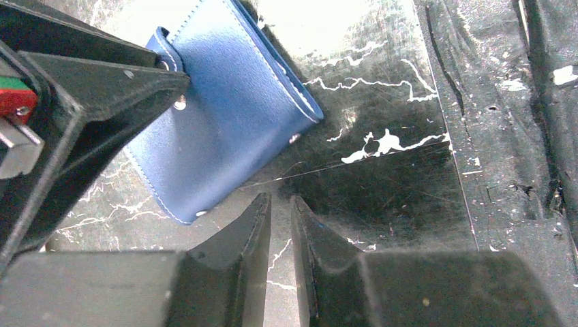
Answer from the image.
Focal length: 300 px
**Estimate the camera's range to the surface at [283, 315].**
The surface at [283, 315] sits about 175 mm away.

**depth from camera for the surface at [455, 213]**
Depth: 123 mm.

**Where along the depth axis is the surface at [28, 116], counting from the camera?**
The depth is 65 mm.

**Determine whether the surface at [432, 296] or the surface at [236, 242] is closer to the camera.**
The surface at [432, 296] is closer.

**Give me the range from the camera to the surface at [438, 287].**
Maybe 31 mm.

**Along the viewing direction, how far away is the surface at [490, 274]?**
Roughly 32 mm.

